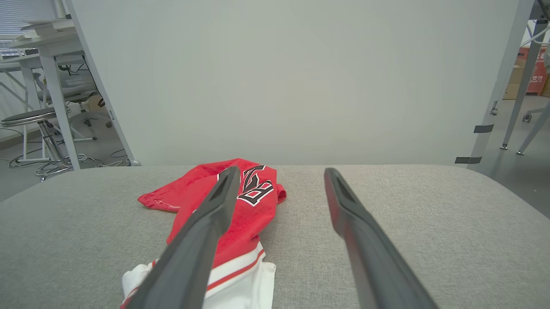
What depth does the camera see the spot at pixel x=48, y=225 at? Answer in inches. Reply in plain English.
The spot at pixel x=48, y=225 sits 13.5 inches from the camera.

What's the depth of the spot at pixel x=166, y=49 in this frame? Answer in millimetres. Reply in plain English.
The spot at pixel x=166, y=49 sits 627 millimetres from the camera.

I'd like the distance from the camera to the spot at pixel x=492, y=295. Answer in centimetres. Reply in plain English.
The spot at pixel x=492, y=295 is at a depth of 19.6 centimetres.

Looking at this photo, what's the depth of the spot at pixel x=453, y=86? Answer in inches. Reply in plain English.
The camera is separated from the spot at pixel x=453, y=86 by 20.1 inches.

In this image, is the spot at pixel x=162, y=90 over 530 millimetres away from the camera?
Yes

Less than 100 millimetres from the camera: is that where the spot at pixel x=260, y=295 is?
No

